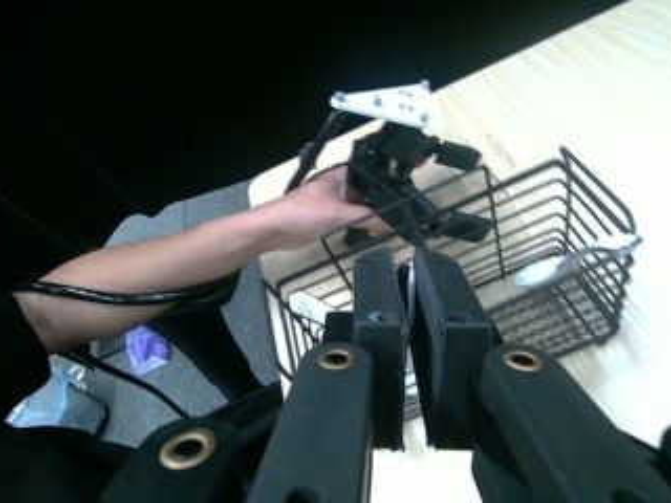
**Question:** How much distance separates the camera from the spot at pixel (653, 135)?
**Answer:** 416 millimeters

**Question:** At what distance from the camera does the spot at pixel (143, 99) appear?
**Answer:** 1139 millimeters

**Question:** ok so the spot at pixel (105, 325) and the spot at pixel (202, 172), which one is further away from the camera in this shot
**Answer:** The spot at pixel (202, 172)

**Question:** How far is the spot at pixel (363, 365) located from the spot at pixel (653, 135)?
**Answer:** 475 millimeters

